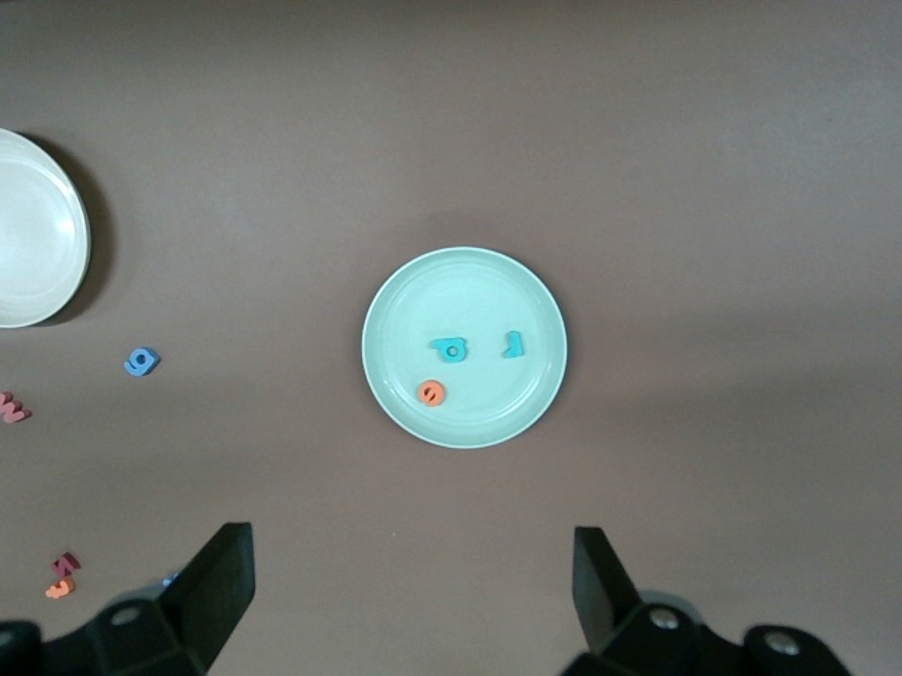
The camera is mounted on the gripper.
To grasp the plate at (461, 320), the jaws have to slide right.
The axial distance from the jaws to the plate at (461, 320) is 15 inches.
